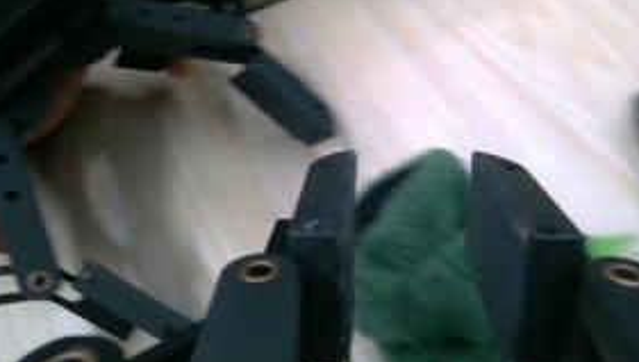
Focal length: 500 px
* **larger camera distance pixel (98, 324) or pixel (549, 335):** Pixel (98, 324).
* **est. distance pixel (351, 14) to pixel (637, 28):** 13.1 cm.
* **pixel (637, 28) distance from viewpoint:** 20.5 cm.
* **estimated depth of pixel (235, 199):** 19.8 cm.
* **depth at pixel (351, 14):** 23.8 cm.
